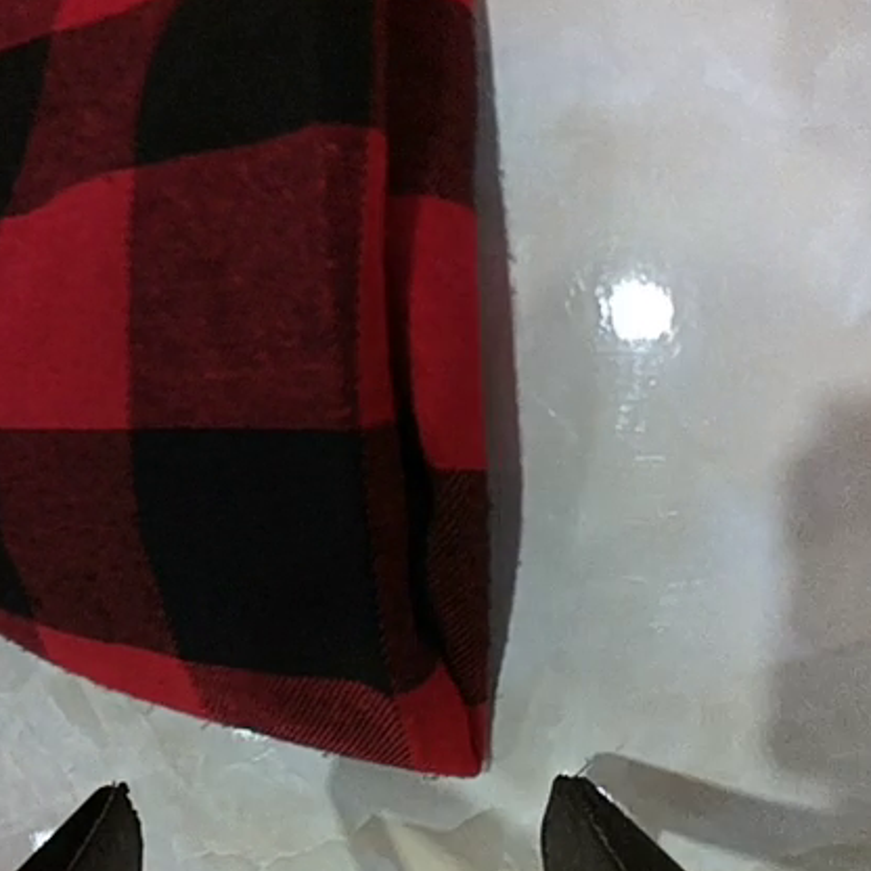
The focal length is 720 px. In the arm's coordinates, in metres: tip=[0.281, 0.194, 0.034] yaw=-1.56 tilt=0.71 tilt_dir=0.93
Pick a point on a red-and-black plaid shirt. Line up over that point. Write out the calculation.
Red-and-black plaid shirt: at (155, 411)
Where the gripper would land: (392, 786)
Gap right in the picture ≈ -0.032 m
Gap up in the picture ≈ 0.060 m
Picture right, in the arm's axes = (cos(yaw), sin(yaw)) = (cos(-1.56), sin(-1.56)) = (0.011, -1.000)
Picture up, in the arm's axes = (-sin(yaw), cos(yaw)) = (1.000, 0.011)
Move = gap right * picture right + gap up * picture up = -0.032 * (0.011, -1.000) + 0.060 * (1.000, 0.011) = (0.060, 0.033) m
Target = tip + move = (0.281, 0.194) + (0.060, 0.033) = (0.341, 0.227) m
Length of the move = sqrt(0.060^2 + 0.033^2) = 0.068 m
Lined up already (within 0.02 m)? 0.068 >= 0.02, so no
